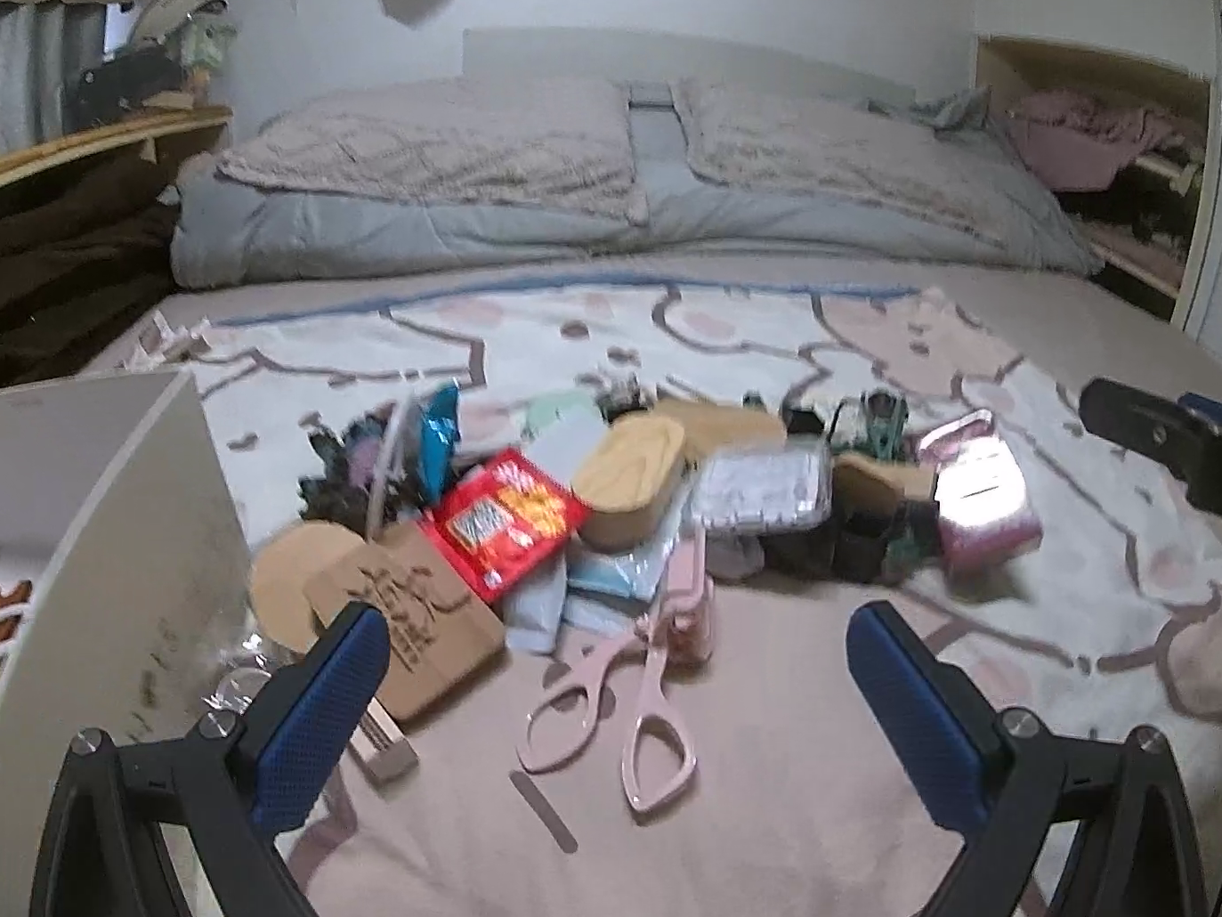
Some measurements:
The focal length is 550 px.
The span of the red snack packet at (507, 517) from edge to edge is 0.064 m.
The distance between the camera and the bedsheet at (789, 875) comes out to 0.138 m.
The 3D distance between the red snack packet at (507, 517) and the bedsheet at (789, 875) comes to 0.193 m.
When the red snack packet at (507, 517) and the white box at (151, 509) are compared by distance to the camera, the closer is the white box.
